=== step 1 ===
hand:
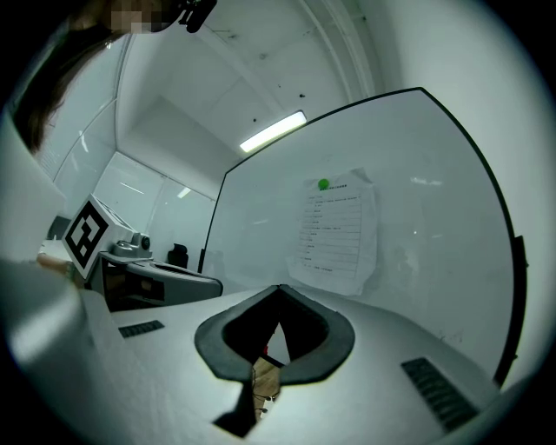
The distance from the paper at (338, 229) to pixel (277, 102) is 2681 mm.
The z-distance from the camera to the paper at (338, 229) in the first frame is 297 mm.
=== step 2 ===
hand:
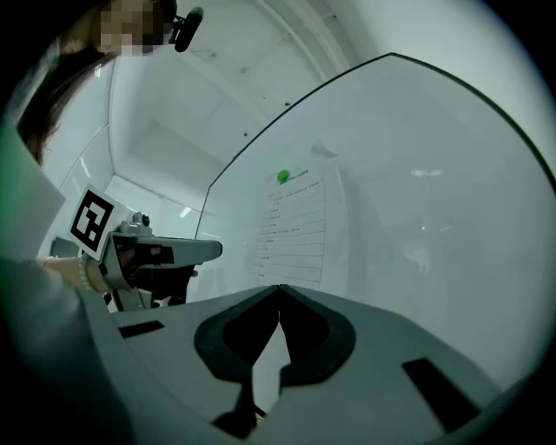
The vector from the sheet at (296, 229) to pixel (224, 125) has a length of 3104 mm.
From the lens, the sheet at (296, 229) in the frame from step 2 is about 215 mm away.
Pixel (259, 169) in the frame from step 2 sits 401 mm from the camera.
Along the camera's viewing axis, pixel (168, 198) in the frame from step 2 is 2274 mm out.
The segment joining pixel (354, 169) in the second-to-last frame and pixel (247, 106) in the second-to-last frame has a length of 2857 mm.
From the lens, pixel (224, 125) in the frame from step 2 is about 2275 mm away.
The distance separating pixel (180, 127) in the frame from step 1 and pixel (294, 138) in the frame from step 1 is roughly 3413 mm.
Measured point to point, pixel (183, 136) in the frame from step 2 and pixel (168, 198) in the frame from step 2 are 1594 mm apart.
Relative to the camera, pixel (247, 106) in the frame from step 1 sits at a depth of 2058 mm.
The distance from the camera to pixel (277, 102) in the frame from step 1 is 1895 mm.
